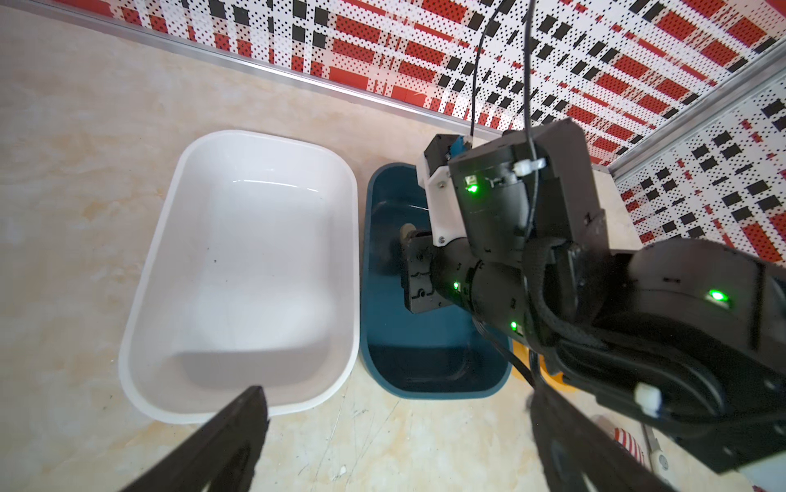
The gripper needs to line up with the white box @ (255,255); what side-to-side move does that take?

For the white box @ (255,255): 153 mm left.

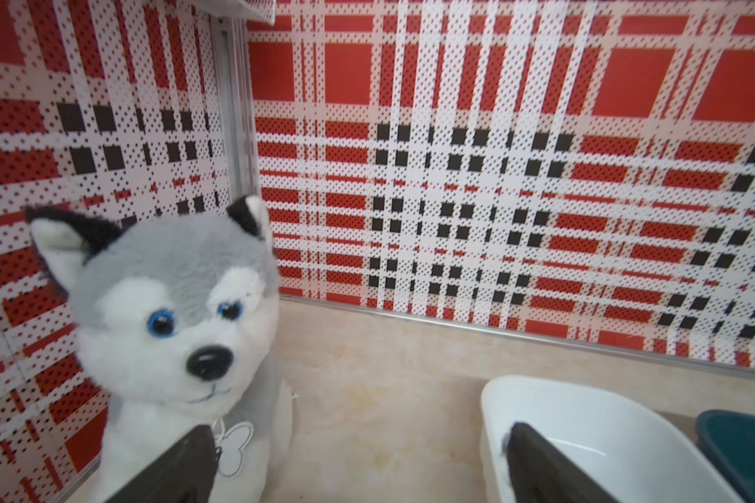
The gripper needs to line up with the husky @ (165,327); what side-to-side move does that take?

For the husky @ (165,327): 104 mm left.

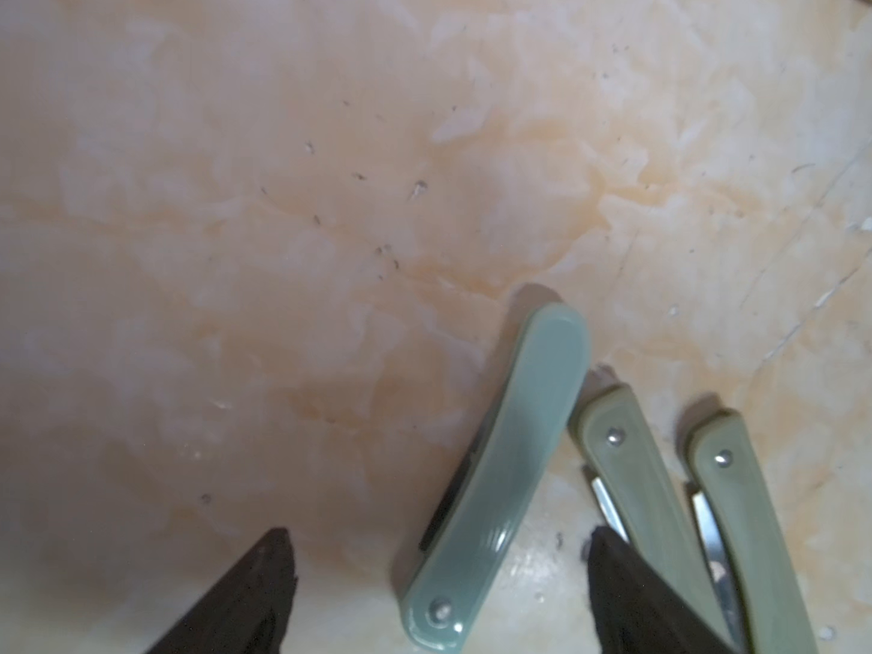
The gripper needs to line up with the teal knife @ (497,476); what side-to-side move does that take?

For the teal knife @ (497,476): 17 mm right.

